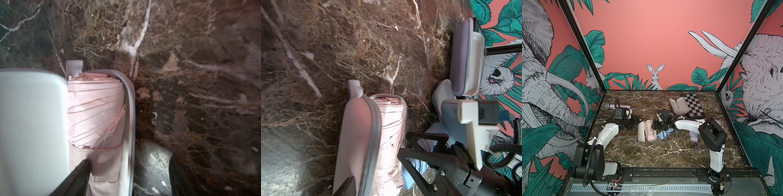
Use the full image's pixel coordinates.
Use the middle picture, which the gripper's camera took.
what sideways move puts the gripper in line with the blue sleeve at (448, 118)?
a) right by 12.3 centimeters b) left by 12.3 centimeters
a

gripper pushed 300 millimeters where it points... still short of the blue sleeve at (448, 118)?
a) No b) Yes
a

